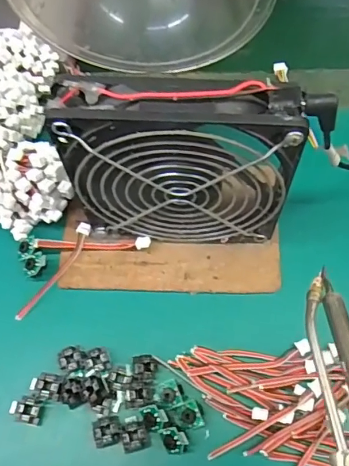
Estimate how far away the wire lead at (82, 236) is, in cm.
29.0
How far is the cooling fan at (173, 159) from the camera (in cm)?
25.1
